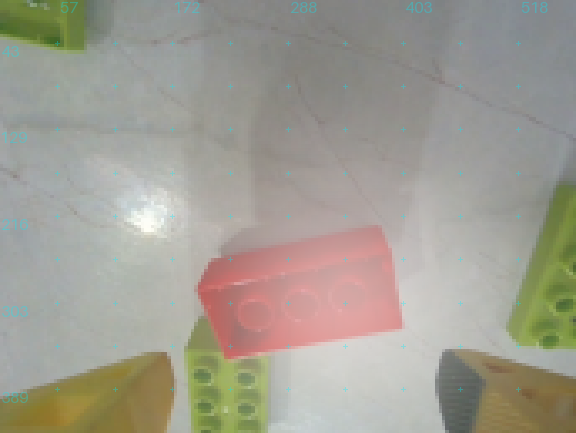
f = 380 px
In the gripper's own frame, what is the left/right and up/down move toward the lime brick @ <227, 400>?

Left: 3.1 centimeters; down: 5.3 centimeters

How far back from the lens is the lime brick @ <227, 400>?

About 14.7 centimeters

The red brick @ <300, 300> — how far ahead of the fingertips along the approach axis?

About 3.4 centimeters

